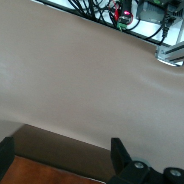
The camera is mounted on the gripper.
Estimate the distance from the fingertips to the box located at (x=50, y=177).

roughly 5.3 inches

